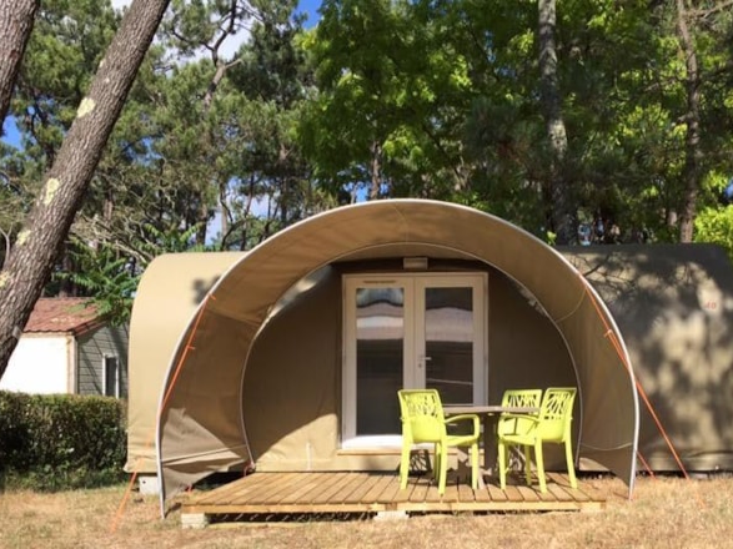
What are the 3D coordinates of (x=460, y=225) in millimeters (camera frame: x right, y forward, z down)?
(778, 6978, -410)

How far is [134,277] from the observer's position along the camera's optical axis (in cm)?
1657

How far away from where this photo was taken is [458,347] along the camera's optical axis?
338 inches

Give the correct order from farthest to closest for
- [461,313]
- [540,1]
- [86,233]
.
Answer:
[86,233], [540,1], [461,313]

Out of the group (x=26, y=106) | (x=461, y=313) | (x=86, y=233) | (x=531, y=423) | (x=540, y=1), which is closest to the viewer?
(x=531, y=423)

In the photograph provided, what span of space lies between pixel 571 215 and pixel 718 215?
4.48 m

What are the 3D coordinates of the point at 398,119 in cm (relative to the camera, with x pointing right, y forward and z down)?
(52, 1331, -245)

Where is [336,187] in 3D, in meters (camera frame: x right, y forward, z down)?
(-0.52, 14.80, -1.52)

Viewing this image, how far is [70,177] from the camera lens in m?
7.26

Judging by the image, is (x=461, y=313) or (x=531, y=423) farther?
(x=461, y=313)

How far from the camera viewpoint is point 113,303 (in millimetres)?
15688

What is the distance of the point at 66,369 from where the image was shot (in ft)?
59.4

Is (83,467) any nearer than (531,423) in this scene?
No

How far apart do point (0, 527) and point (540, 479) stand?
13.2 feet

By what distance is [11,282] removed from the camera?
712cm

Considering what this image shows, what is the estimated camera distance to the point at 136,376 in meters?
8.29

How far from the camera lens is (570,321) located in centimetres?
768

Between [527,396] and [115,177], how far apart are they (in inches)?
590

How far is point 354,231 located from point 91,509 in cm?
314

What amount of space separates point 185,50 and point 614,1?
1393 centimetres

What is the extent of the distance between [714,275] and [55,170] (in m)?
6.04

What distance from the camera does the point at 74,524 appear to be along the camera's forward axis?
638cm

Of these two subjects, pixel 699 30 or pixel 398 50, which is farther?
pixel 398 50
